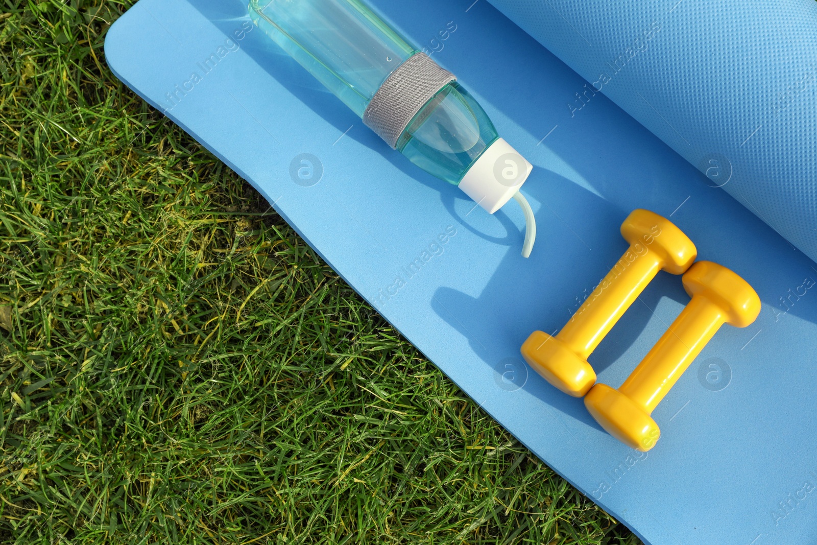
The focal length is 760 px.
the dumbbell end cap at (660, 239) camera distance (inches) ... 22.7
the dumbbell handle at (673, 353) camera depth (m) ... 0.574
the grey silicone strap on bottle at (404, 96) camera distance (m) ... 0.579
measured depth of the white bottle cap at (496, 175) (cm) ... 58.3
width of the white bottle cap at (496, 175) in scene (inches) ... 2.0
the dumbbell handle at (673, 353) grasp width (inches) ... 1.2
